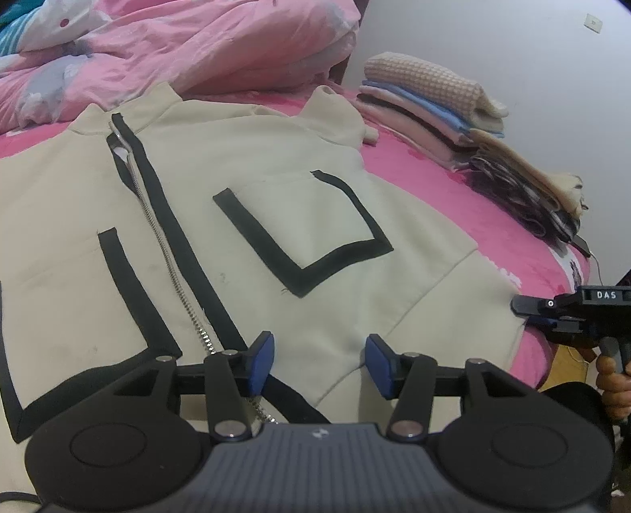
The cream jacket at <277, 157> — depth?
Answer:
about 29 centimeters
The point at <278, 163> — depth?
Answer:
about 28 centimeters
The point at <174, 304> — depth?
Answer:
about 16 centimeters
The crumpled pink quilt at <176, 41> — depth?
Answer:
about 39 centimeters
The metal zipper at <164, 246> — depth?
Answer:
about 19 centimeters
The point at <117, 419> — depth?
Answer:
about 5 centimeters
